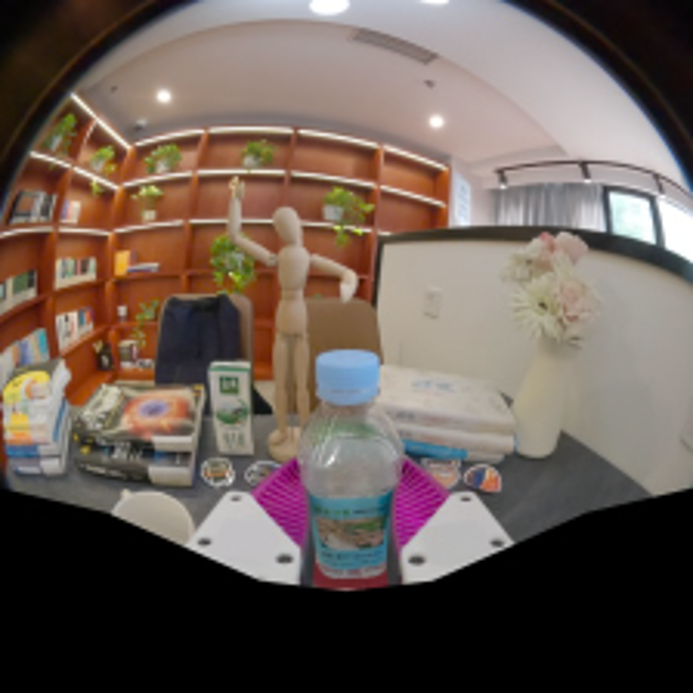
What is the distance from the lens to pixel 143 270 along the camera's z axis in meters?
1.766

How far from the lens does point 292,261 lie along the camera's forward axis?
29.4 centimetres

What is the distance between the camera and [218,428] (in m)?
0.324

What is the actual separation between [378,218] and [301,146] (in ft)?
3.275

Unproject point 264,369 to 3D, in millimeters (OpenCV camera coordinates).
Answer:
(-733, 216, 2285)

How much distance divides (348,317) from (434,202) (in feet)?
6.586

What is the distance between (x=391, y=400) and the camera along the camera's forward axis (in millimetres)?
393

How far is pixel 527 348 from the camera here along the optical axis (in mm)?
549

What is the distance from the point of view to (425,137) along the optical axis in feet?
6.272

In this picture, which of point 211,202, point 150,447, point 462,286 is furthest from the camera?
point 211,202

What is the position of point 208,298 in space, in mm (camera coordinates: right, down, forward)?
(-488, -163, 849)

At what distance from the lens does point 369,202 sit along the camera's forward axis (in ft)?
7.247

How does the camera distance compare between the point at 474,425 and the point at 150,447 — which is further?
the point at 474,425

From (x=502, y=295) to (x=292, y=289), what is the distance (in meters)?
0.577

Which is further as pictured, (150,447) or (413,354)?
(413,354)

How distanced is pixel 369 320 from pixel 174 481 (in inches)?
36.10

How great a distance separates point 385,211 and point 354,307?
5.547 feet

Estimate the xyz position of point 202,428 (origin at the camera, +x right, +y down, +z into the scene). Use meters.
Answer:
(-0.240, 0.137, 0.383)

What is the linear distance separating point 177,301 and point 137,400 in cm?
60.9

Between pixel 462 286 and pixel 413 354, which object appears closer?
pixel 462 286

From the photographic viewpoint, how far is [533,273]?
0.365 meters

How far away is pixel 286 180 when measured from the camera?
6.170 ft

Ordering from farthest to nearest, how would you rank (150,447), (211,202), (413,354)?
(211,202) → (413,354) → (150,447)
